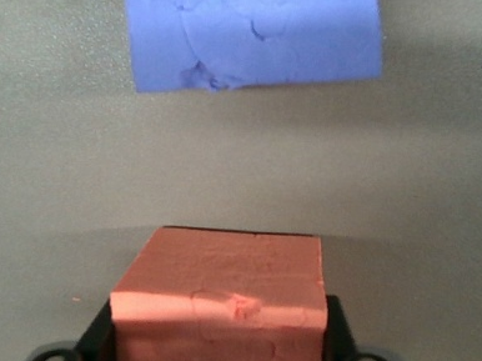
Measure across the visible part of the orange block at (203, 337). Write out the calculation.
Physical span ≈ 5.7 cm
Endpoints: (118, 337), (321, 337)
Span in pixels = 321 − 118 = 203 px
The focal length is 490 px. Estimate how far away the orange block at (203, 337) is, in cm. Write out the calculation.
Distance from the camera = focal length × physical span ÷ span in pixels = 490 × 5.7 ÷ 203 = 13.8 cm
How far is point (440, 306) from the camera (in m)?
0.19
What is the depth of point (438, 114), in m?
0.17
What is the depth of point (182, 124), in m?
0.18
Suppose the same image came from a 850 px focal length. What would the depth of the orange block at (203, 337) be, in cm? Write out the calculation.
Distance from the camera = focal length × physical span ÷ span in pixels = 850 × 5.7 ÷ 203 = 23.9 cm
